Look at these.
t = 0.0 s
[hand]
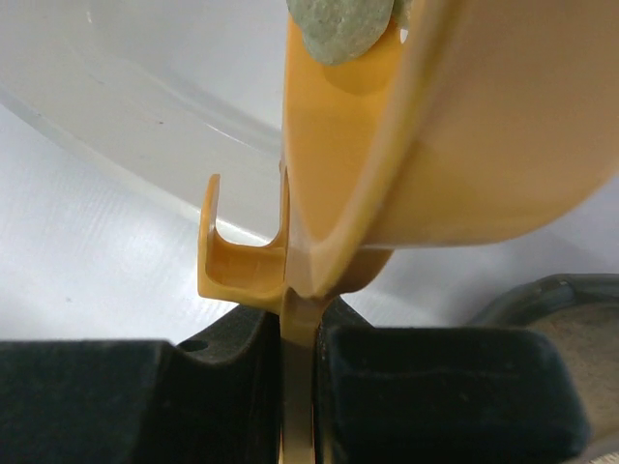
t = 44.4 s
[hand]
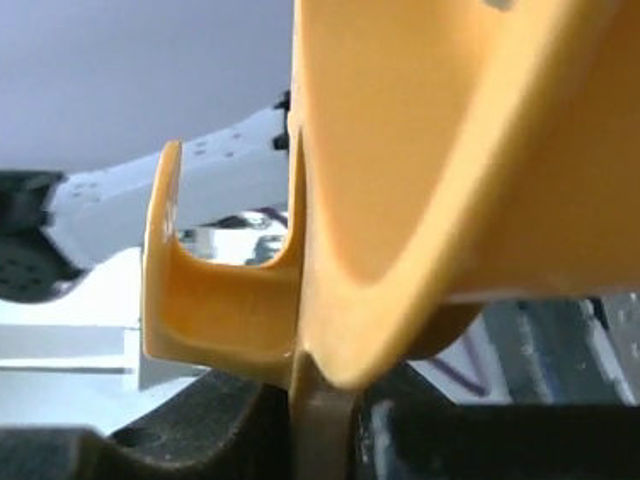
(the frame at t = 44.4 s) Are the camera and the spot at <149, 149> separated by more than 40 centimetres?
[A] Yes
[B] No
A
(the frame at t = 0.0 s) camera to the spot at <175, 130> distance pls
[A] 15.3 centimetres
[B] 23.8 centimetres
B
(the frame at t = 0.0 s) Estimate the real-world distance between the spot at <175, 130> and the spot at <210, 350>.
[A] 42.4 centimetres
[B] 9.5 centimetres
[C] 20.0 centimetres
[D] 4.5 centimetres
C
